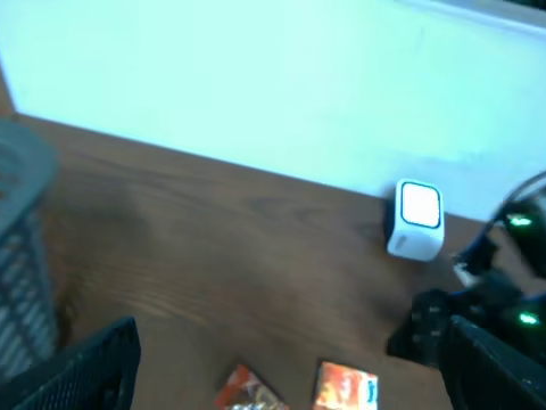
Could you estimate the x, y, z coordinates of the bar relative to the camera? I'd like them in millimeters, and the axes are x right, y down, z forward. [-38, 208, 413]
